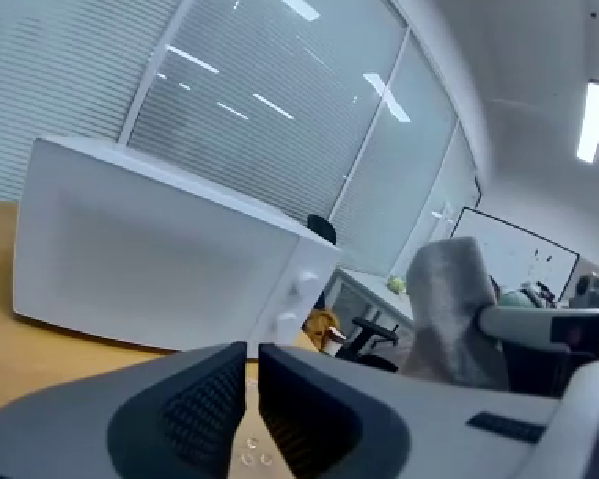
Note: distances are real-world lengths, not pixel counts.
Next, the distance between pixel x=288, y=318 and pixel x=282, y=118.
882 mm
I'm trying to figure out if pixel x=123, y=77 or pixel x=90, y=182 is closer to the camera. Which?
Pixel x=90, y=182
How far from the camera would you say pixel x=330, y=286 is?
1633 mm
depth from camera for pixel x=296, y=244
348 mm
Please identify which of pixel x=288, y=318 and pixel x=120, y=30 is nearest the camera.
Pixel x=288, y=318
